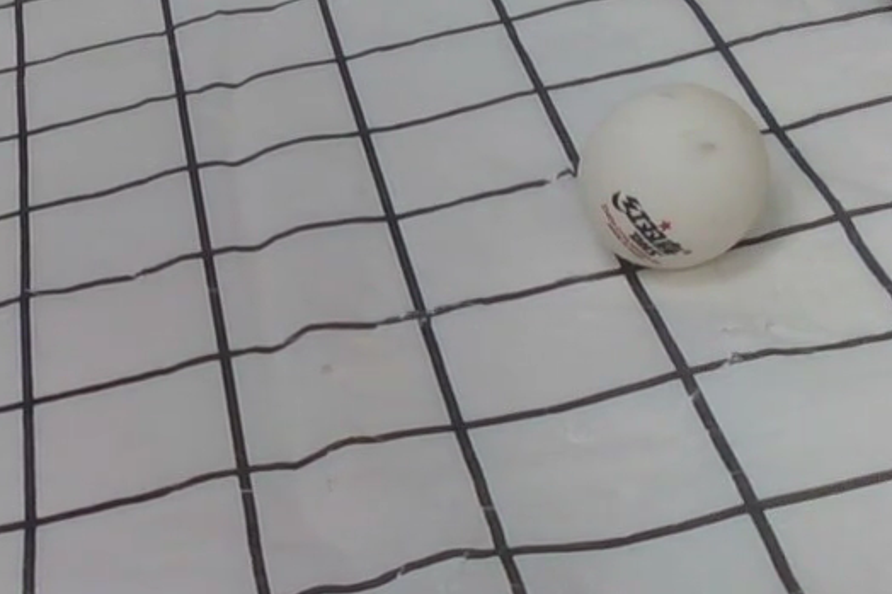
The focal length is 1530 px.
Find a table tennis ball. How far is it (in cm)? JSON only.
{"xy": [674, 167], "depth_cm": 31.9}
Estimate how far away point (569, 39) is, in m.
0.418
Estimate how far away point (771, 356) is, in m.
0.317
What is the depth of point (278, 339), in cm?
35.1
